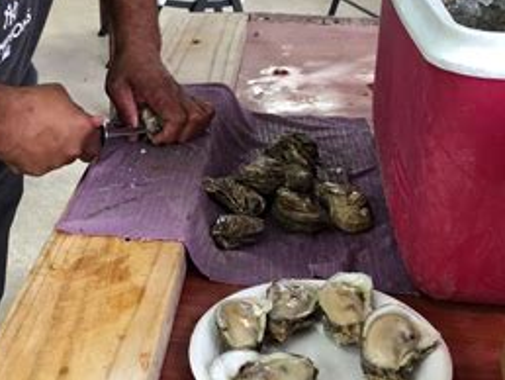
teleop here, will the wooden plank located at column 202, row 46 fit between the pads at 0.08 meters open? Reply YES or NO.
NO.
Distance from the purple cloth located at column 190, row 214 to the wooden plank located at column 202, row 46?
0.58 meters.
